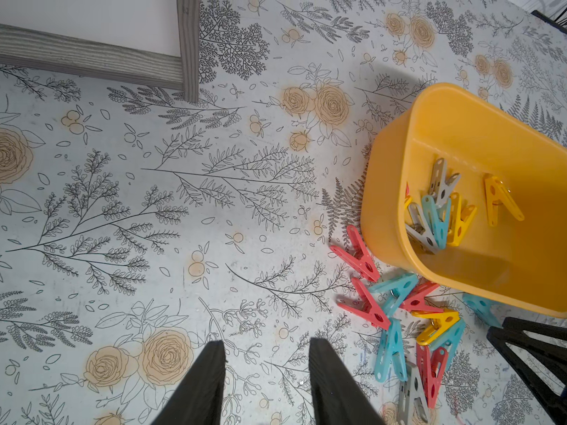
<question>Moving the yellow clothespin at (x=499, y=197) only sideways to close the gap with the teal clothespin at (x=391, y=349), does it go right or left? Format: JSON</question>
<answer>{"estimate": "left"}</answer>
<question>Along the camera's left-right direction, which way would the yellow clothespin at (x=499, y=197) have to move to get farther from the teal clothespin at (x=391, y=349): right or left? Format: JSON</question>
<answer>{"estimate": "right"}</answer>
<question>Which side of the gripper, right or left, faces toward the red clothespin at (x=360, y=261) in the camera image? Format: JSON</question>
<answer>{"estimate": "right"}</answer>
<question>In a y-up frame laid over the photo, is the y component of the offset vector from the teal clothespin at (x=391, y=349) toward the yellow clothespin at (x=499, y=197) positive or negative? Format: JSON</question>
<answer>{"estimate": "positive"}</answer>
